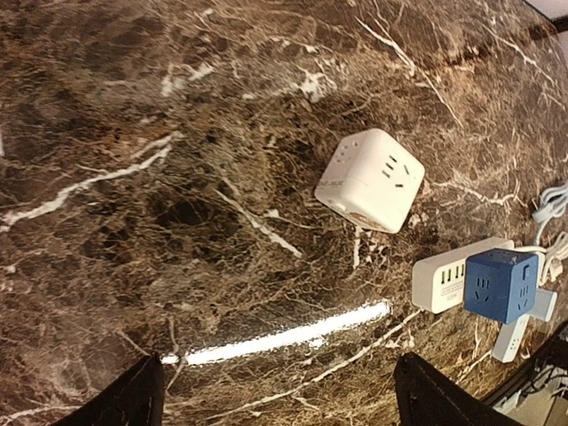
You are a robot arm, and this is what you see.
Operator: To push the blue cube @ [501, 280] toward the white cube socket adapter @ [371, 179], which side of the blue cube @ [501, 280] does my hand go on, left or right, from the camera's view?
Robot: right
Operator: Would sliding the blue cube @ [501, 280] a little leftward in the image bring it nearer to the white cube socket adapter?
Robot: yes
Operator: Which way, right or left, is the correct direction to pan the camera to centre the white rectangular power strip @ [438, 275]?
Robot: right
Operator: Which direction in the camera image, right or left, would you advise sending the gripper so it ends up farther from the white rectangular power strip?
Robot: left
